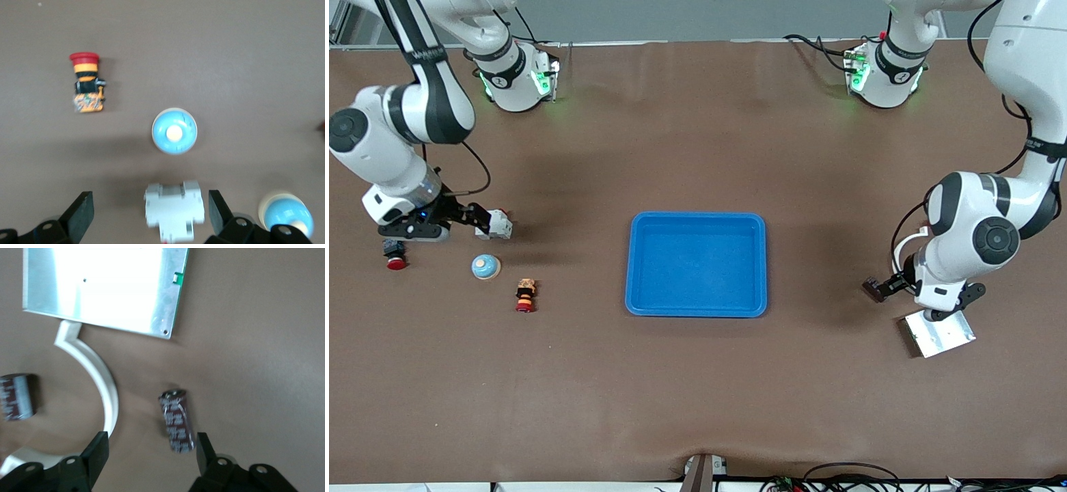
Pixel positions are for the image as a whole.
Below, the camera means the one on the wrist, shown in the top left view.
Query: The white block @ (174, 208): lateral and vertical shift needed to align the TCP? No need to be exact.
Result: 26 millimeters to the right / 63 millimeters down.
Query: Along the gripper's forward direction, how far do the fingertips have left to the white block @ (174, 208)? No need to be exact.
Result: About 86 millimeters.
